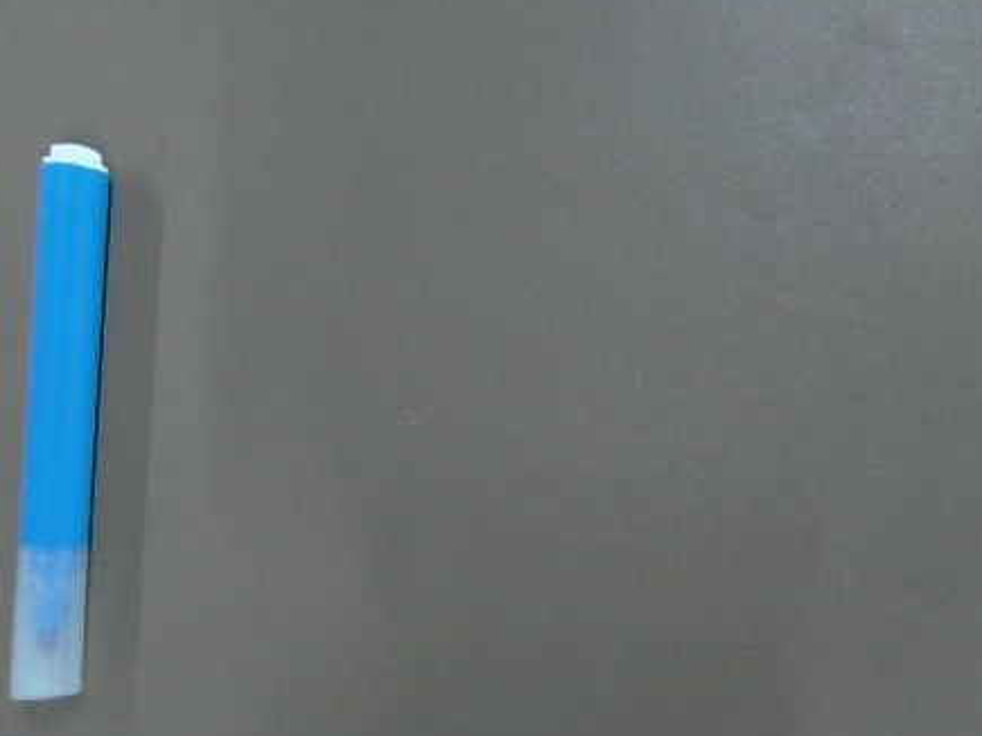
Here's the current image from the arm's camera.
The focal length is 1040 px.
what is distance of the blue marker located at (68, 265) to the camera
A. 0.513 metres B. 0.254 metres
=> B
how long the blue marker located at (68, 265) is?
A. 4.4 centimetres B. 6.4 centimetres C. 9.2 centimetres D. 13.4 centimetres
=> D
